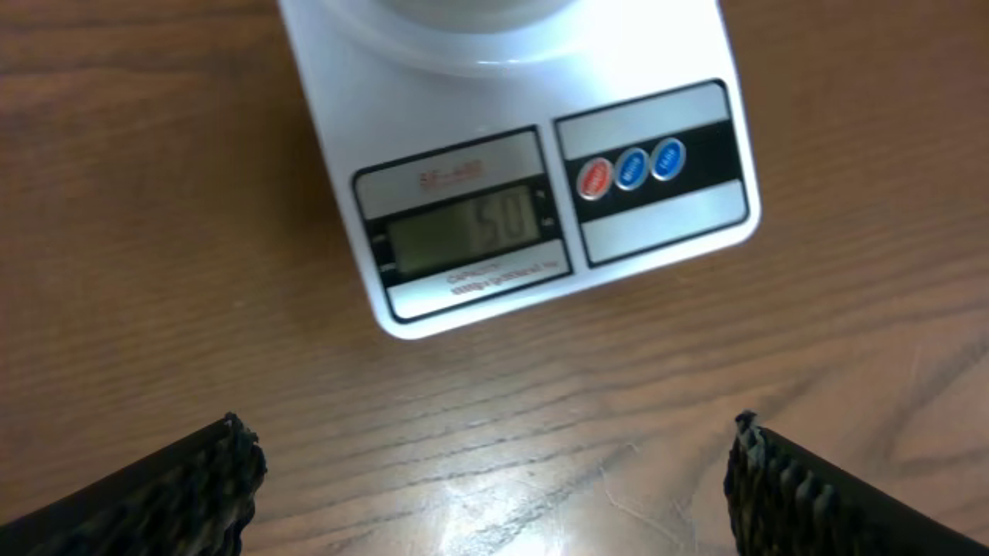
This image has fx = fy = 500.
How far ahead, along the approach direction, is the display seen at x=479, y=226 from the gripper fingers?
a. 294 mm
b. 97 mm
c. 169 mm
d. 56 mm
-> b
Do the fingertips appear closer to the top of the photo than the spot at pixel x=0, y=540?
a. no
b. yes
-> b
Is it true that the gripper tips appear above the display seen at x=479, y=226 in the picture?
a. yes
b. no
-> b
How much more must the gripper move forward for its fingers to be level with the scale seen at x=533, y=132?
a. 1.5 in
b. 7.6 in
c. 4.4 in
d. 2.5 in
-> c
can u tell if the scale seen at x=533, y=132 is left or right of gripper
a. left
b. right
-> b
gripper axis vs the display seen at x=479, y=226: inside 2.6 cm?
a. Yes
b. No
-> a
